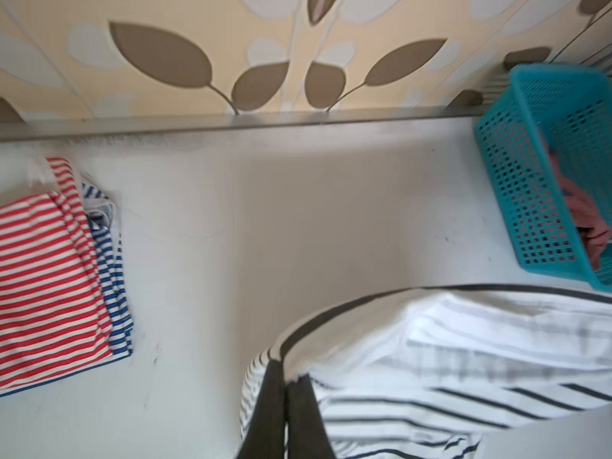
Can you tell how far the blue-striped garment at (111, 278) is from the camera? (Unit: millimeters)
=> 274
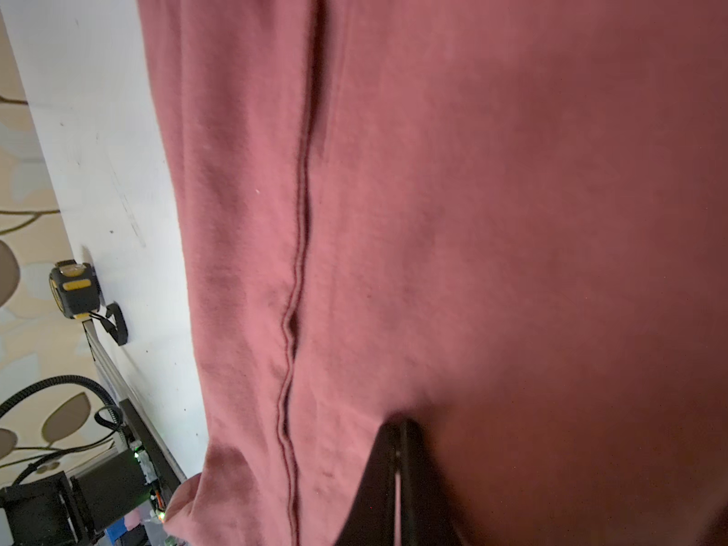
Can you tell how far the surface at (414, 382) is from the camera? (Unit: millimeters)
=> 83
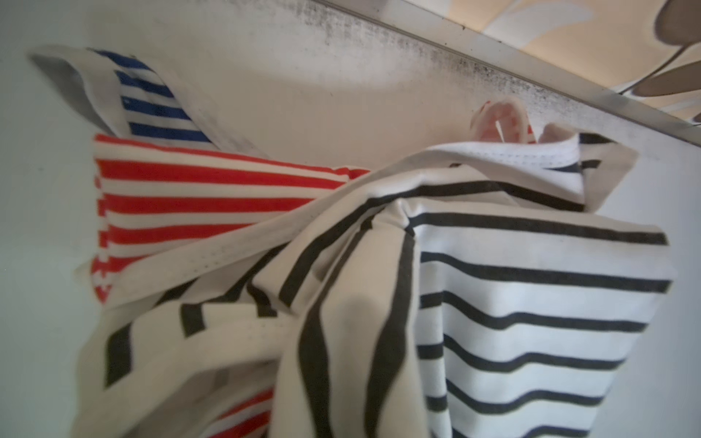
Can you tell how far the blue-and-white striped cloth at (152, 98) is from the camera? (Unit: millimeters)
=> 106
